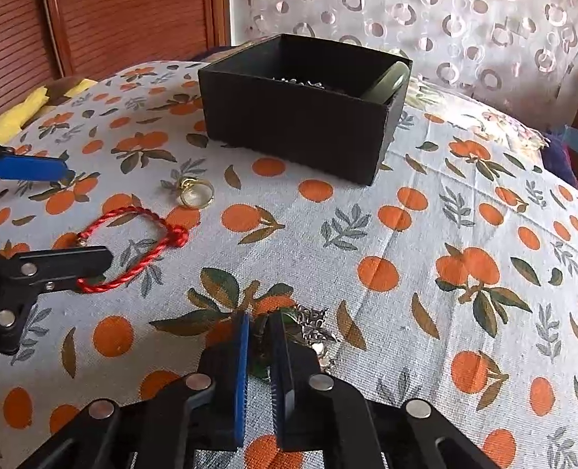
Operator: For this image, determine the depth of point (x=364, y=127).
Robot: 6.4 inches.
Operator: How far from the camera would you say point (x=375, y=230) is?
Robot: 6.6 inches.
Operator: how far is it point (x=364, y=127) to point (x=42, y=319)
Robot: 7.9 inches.
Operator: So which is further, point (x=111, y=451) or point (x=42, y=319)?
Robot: Point (x=42, y=319).
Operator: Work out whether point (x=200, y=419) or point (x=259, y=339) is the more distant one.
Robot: Point (x=259, y=339).
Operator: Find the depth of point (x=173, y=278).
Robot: 5.6 inches.
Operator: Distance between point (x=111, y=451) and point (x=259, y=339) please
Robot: 3.0 inches.
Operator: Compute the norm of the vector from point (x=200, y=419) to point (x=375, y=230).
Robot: 5.2 inches.
